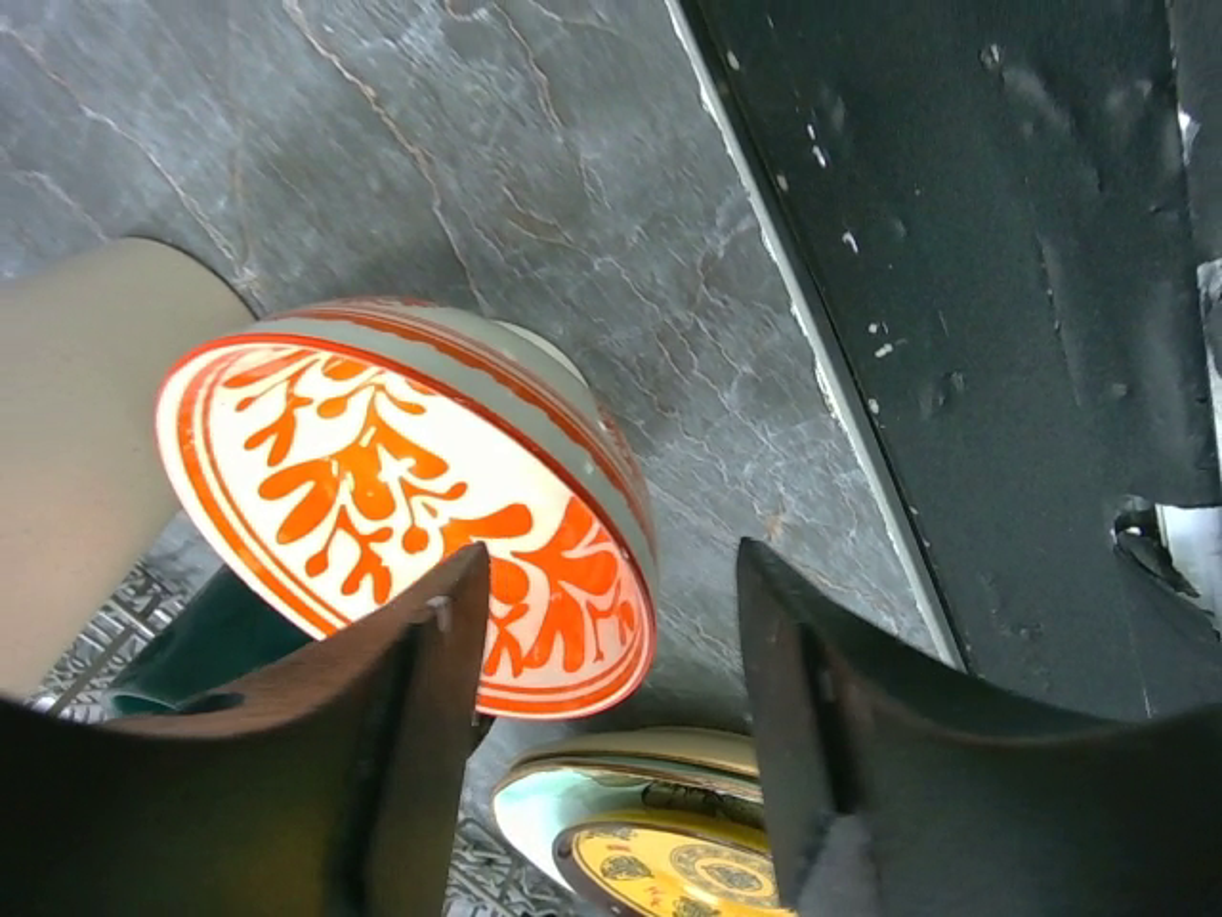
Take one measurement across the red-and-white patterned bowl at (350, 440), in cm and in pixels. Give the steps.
Real span: about 10.0 cm
Edges: (171, 373), (654, 588)
Span in pixels = sqrt((654 - 171)^2 + (588 - 373)^2) = 529 px
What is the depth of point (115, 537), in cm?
17.6
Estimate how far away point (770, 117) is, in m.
0.130
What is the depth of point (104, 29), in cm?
16.4
